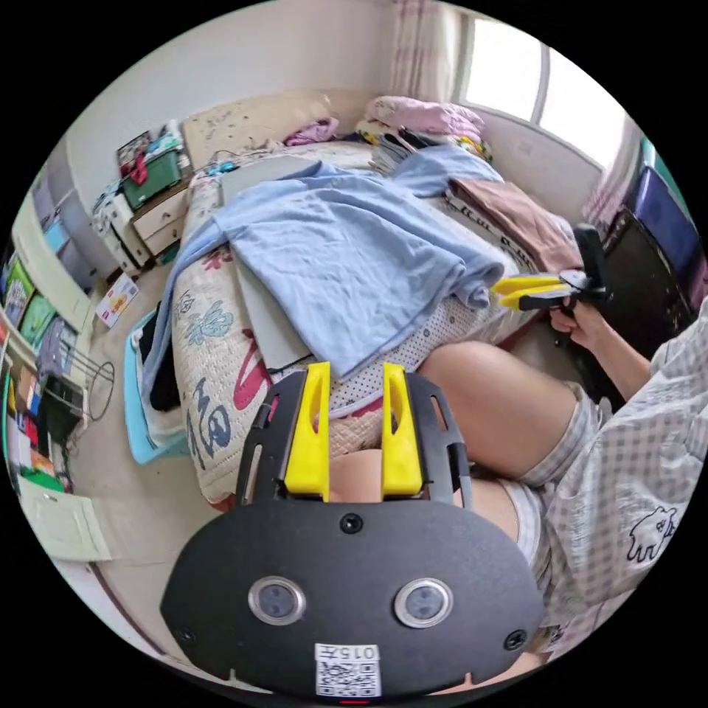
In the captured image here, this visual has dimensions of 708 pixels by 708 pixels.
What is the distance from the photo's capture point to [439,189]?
0.450 m

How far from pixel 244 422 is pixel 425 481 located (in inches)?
7.14

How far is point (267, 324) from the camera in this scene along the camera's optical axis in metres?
0.225

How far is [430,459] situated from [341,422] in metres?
0.144

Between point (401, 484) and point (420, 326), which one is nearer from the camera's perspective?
point (401, 484)

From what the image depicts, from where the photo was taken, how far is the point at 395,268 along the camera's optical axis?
0.839 ft

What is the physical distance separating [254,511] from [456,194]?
2.251 ft

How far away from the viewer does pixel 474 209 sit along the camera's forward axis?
1.338ft

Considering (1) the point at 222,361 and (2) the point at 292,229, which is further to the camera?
(2) the point at 292,229

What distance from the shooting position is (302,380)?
103mm

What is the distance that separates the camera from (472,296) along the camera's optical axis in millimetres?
238

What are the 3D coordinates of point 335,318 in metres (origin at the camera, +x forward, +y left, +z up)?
(0.222, 0.025, 0.045)

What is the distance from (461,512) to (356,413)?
0.541 feet

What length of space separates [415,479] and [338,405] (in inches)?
5.40

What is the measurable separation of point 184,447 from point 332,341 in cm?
53.0

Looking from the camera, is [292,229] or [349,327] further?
[292,229]

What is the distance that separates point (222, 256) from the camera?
322 mm

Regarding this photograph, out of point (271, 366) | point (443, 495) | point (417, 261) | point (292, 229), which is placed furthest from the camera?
point (292, 229)

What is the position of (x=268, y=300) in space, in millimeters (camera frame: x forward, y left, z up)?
(243, 115, 75)

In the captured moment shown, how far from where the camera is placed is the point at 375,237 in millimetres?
278

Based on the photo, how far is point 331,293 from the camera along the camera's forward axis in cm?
23.8

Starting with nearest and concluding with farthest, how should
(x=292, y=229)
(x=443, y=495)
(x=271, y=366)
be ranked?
(x=443, y=495), (x=271, y=366), (x=292, y=229)

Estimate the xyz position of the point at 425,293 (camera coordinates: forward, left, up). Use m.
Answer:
(0.229, -0.079, 0.078)
